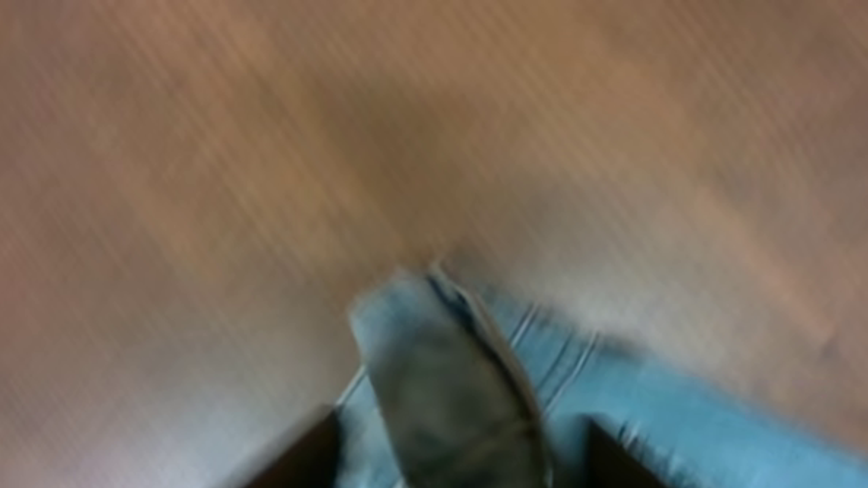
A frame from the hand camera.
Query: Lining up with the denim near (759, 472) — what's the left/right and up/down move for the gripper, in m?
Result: 0.122 m to the right; 0.091 m down.
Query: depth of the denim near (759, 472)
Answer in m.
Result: 0.195 m.
